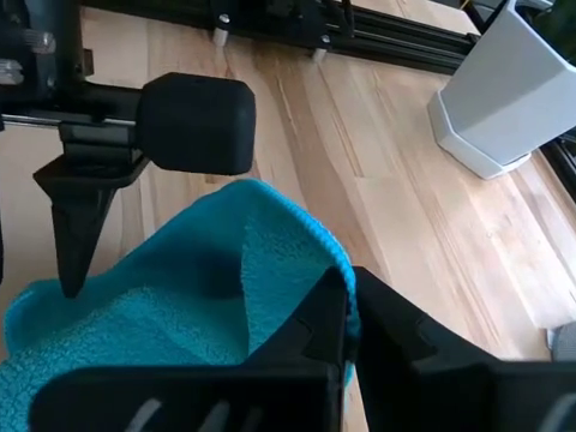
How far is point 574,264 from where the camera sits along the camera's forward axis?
0.399 metres

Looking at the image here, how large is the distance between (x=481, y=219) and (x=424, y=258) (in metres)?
0.103

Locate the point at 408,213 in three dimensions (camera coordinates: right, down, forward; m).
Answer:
(0.110, -0.003, 0.347)

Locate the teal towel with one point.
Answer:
[282,282]

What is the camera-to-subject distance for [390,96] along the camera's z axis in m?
0.434

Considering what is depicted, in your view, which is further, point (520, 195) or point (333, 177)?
point (520, 195)

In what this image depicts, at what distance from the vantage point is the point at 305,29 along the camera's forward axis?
395 mm

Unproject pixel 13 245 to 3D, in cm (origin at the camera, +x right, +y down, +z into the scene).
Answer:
(-15.1, 1.6, 22.2)

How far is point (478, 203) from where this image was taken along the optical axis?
39.2cm

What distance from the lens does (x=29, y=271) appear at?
21.8cm

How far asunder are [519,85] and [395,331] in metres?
0.353

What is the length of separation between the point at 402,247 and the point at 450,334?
0.873ft

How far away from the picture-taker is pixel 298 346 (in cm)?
6.3

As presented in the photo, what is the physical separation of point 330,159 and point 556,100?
20.5 centimetres

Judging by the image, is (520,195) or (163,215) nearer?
(163,215)

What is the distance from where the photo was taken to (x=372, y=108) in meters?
0.411

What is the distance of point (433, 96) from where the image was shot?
0.437m

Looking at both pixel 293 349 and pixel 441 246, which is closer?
pixel 293 349
